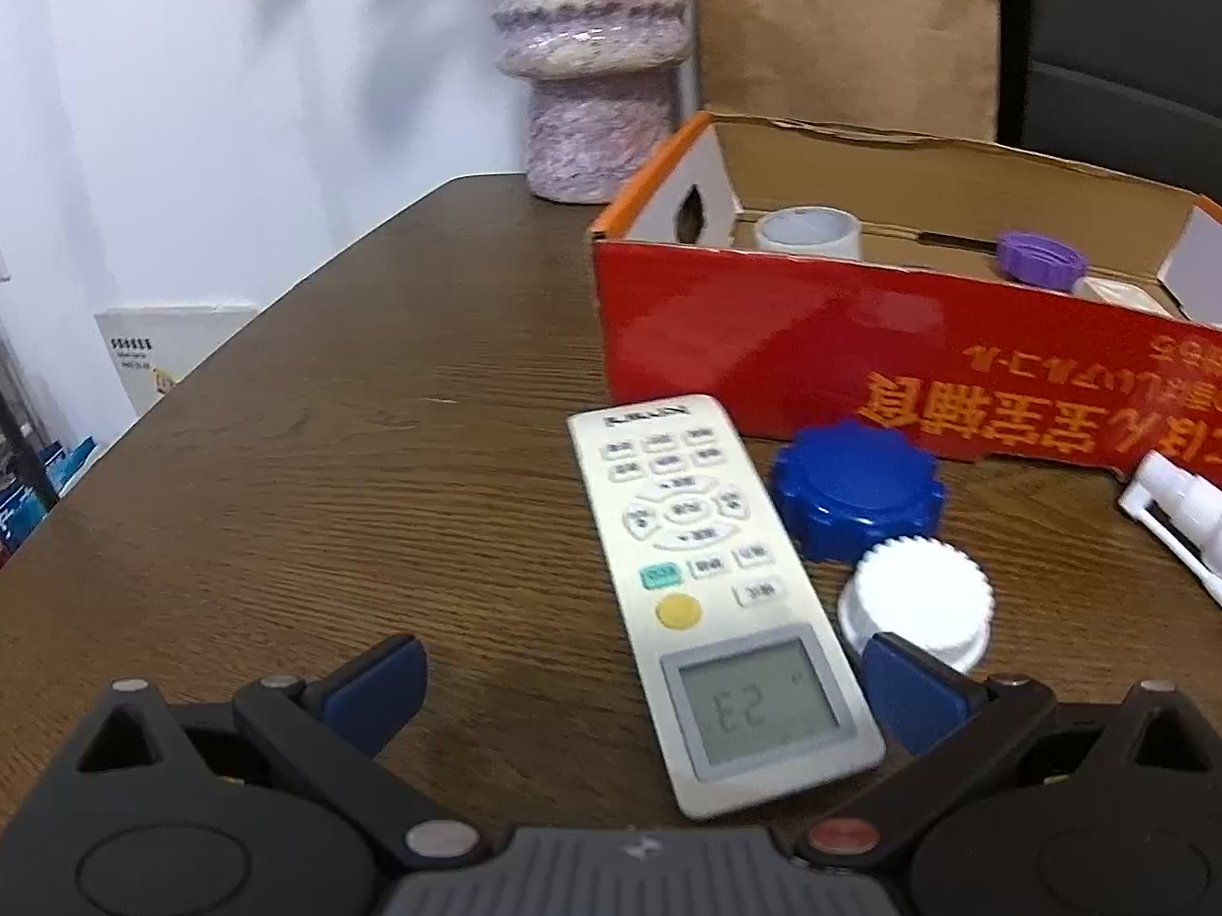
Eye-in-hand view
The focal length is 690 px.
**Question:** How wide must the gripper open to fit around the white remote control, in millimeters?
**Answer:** about 47 millimetres

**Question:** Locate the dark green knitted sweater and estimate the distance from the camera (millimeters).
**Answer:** I can't answer that: there isn't a dark green knitted sweater in the photo.

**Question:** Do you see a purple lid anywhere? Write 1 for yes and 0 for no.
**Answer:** 1

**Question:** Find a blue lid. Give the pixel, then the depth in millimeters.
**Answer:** 857,486, 192 millimetres

